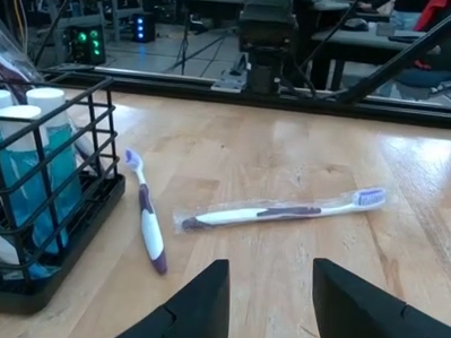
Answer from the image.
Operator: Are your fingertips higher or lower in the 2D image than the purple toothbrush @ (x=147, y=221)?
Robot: The fingertips are lower in the 2D image.
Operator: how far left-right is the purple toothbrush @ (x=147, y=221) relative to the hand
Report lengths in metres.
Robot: 0.079 metres to the left, approximately.
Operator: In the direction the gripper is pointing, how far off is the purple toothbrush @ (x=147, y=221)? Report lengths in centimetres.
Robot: 16.9 centimetres in the pointing direction.
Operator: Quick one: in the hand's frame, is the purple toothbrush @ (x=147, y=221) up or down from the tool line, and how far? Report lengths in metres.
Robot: Shift 0.053 metres down.
